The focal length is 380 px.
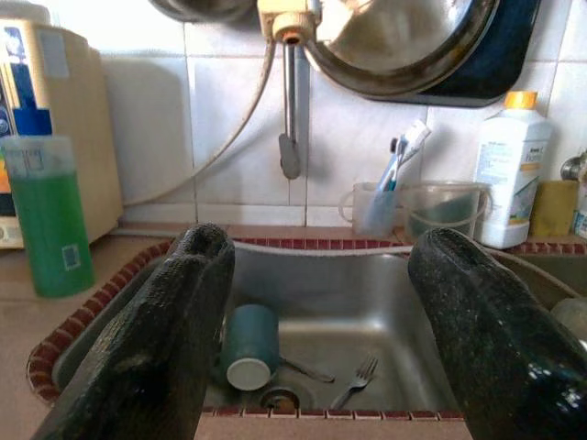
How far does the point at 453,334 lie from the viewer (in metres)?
0.081

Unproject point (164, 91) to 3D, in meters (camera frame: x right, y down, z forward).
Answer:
(-0.205, -0.199, 0.576)

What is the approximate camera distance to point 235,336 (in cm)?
48.3

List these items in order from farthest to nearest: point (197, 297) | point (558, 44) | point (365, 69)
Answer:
point (558, 44) → point (365, 69) → point (197, 297)

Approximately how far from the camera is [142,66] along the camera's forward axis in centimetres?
56.7

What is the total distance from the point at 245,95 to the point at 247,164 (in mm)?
108

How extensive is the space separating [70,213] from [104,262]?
4.59 inches

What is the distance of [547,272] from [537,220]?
0.325ft

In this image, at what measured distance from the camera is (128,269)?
47.0 cm

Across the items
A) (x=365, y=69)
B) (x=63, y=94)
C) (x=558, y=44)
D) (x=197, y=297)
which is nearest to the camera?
(x=197, y=297)

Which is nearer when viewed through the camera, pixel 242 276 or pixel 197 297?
pixel 197 297

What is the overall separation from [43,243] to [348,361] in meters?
0.415

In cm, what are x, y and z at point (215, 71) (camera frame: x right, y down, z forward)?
(-12.2, -22.8, 56.9)

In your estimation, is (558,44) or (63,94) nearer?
(63,94)

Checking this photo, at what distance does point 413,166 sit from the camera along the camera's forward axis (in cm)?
60.9

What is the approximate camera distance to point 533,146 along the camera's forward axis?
509mm

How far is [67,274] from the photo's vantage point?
392 mm

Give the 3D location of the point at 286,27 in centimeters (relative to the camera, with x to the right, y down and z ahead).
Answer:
(-0.8, -19.2, 36.8)

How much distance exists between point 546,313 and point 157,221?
0.633 m

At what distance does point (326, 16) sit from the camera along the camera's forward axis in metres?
0.497

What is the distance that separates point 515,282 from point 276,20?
373 millimetres

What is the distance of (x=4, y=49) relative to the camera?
1.286 feet

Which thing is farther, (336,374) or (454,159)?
(454,159)
